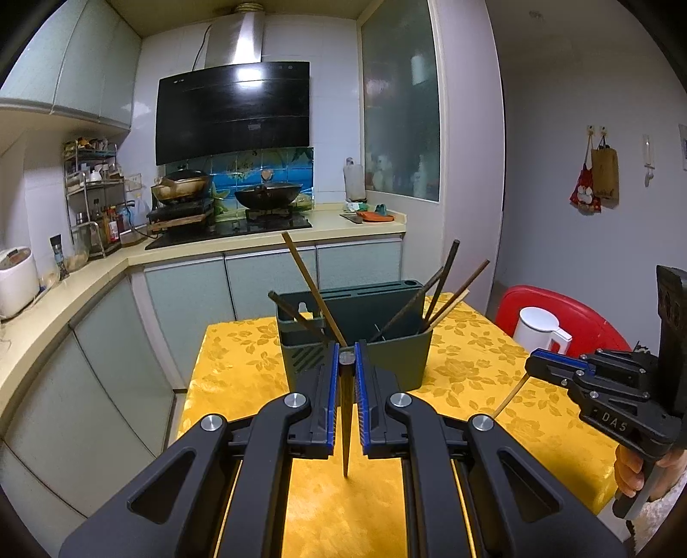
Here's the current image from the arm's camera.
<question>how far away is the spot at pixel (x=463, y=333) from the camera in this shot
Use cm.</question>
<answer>54.0 centimeters</answer>
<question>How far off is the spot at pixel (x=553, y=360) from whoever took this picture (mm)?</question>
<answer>147 millimeters</answer>
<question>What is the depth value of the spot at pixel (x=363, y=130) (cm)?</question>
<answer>140.2 centimeters</answer>
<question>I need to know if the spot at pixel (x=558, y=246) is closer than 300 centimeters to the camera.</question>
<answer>yes</answer>
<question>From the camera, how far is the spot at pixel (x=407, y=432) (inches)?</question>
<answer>2.5 inches</answer>
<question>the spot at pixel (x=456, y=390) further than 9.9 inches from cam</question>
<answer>yes</answer>
